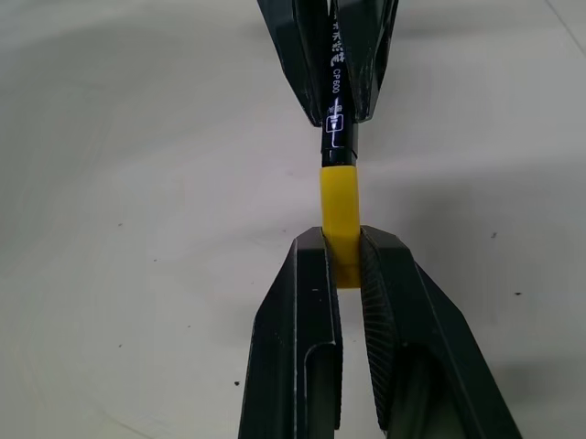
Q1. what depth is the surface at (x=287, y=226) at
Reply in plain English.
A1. The depth of the surface at (x=287, y=226) is 16.7 centimeters.

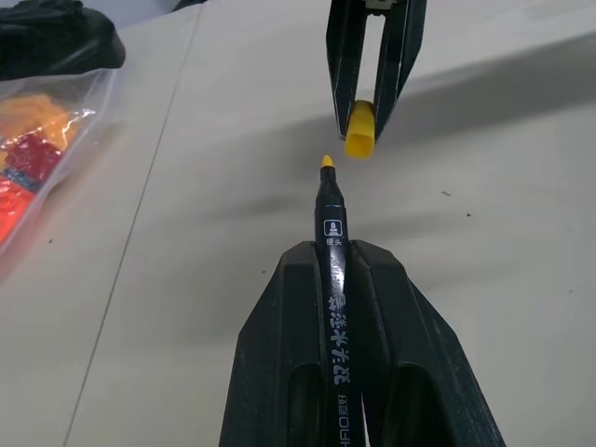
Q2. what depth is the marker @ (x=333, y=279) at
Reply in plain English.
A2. The depth of the marker @ (x=333, y=279) is 8.4 centimeters.

